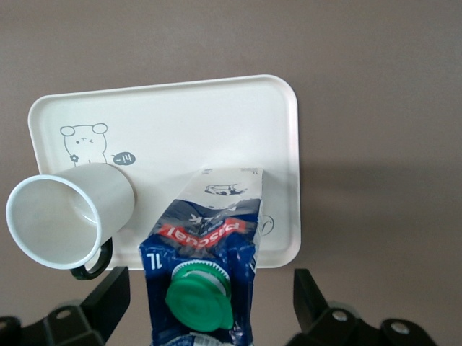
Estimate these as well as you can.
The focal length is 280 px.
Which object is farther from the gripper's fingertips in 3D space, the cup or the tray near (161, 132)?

The cup.

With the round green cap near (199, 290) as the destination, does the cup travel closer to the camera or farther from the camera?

Closer.

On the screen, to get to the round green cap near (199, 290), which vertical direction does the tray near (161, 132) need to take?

Down.

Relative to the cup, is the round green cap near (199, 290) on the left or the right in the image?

Right.

